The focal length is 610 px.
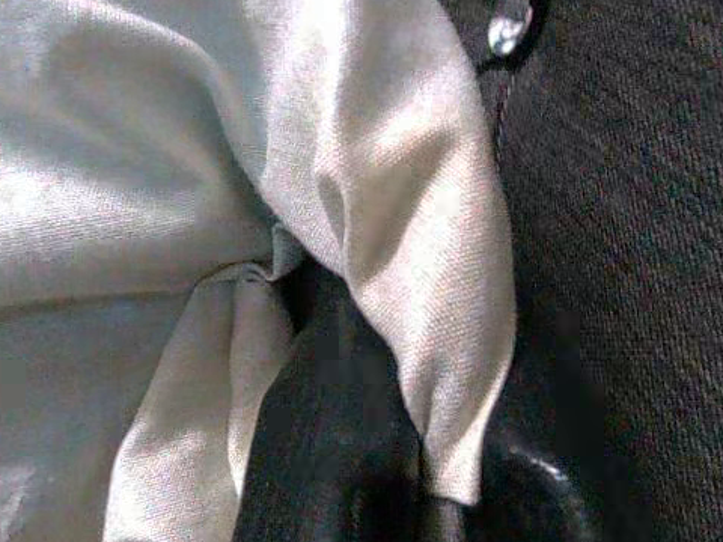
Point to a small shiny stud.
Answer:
(511, 17)

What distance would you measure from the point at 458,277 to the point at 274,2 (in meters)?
0.035

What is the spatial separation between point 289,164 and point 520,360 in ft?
0.108

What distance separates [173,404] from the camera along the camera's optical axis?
0.087 metres

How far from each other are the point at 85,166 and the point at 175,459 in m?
0.041

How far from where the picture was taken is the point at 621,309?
0.077 metres

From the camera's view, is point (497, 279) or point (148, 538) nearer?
point (497, 279)

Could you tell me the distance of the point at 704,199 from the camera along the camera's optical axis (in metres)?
0.067

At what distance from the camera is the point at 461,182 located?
6.0cm

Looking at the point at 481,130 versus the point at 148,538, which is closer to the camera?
the point at 481,130

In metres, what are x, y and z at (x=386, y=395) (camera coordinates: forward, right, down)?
(0.063, 0.003, 0.013)

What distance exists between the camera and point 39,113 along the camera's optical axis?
0.237ft

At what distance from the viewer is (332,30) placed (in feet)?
0.199

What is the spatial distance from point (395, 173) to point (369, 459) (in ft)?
0.092

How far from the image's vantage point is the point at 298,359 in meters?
0.066

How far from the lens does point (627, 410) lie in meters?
0.077

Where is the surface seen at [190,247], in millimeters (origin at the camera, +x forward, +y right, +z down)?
(83, -23, -3)

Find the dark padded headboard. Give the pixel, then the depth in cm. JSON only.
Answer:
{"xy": [695, 255], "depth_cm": 6.8}
